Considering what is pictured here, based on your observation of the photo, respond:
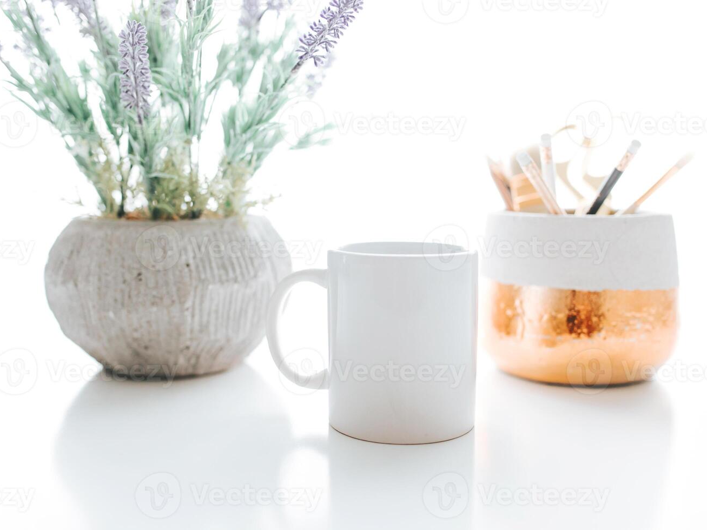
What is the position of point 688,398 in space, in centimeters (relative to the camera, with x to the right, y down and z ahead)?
(31, 12, 58)

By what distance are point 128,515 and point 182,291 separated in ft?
0.76

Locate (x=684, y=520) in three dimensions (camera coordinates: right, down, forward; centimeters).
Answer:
(19, 15, 37)

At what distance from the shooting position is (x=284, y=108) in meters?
0.61

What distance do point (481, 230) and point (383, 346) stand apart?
53 centimetres

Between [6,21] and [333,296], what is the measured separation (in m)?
0.44

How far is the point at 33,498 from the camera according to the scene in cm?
38

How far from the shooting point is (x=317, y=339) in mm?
792

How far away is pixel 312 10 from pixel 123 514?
512 mm

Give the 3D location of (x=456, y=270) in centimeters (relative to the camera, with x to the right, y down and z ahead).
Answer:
(8, 0, 46)

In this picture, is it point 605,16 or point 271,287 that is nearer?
point 271,287

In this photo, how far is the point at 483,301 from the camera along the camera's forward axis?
0.63 metres

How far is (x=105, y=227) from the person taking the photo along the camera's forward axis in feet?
1.87

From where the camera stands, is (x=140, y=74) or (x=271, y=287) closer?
(x=140, y=74)

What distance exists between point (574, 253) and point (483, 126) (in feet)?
1.28

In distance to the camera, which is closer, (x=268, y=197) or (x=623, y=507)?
(x=623, y=507)

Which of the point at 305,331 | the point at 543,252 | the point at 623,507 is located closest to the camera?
the point at 623,507

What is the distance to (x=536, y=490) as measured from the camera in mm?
401

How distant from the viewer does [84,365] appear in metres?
0.67

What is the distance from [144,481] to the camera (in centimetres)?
41

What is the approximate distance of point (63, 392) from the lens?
1.92 feet

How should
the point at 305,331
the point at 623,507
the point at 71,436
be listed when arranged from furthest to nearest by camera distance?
the point at 305,331 → the point at 71,436 → the point at 623,507

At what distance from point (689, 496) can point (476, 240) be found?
56 cm
